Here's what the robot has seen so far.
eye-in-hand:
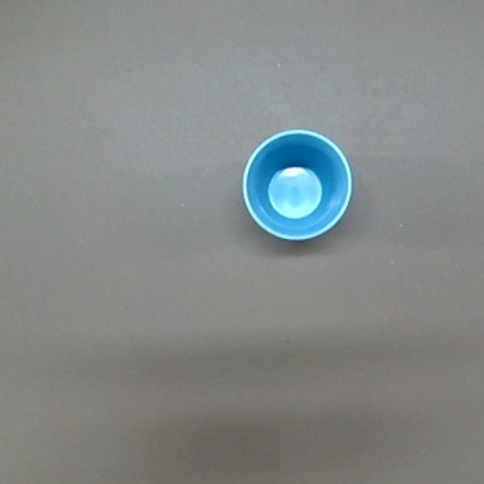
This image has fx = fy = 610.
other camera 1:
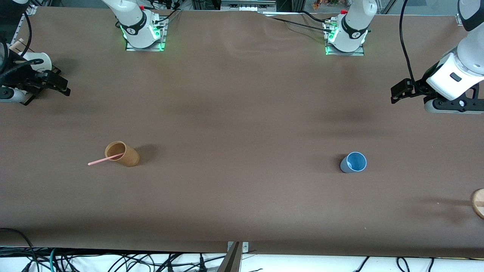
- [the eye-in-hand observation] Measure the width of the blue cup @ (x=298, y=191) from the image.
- about 0.089 m
